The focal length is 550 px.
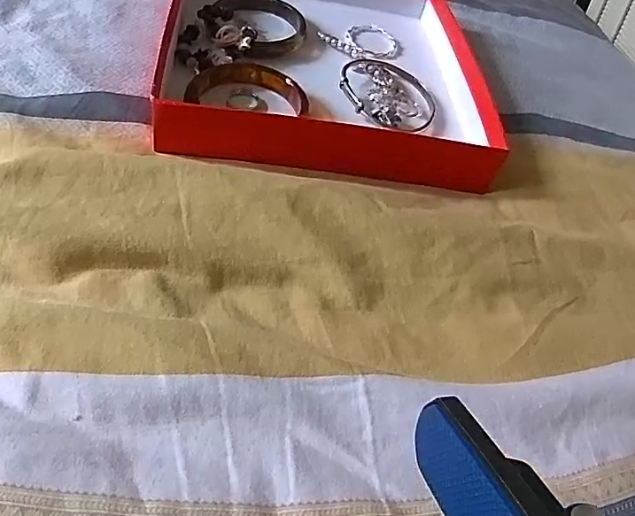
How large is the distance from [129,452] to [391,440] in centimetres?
10.0

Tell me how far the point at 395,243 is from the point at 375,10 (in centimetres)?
25.6

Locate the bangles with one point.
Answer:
(248,76)

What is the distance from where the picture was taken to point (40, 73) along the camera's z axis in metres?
0.302

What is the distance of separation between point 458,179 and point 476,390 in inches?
5.16

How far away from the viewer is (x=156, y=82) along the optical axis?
26.8 centimetres

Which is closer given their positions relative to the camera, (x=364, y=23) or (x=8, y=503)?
(x=8, y=503)

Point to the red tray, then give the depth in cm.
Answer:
(327,150), 29.1 cm

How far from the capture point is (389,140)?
0.288 meters

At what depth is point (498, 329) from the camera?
10.20 inches

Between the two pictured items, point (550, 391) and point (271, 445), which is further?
point (550, 391)

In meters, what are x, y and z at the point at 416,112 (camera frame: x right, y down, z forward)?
(0.069, -0.095, 0.354)

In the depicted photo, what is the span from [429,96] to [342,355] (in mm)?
213

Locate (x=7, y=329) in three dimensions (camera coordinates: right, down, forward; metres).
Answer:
(-0.128, 0.031, 0.200)

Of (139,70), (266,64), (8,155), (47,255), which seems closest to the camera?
(47,255)

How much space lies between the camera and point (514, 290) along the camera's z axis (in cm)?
27.4

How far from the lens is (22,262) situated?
0.222 meters

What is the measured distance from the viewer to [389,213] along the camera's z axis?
0.275m

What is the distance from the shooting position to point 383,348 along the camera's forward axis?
0.240m
